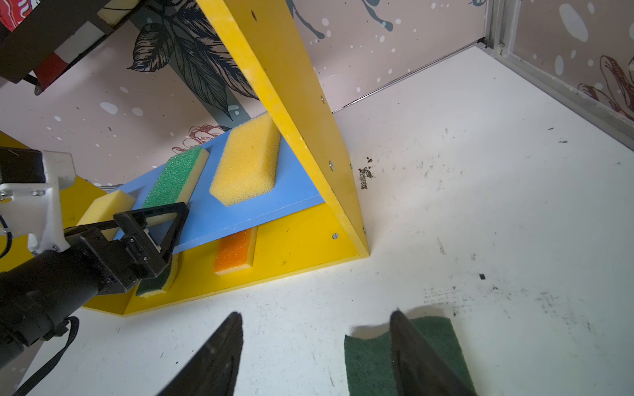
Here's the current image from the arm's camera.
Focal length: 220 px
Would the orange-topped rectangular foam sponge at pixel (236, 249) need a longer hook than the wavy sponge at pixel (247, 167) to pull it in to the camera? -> yes
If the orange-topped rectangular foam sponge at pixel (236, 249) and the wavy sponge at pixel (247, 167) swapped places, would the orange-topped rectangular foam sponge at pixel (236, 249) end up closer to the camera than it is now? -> yes
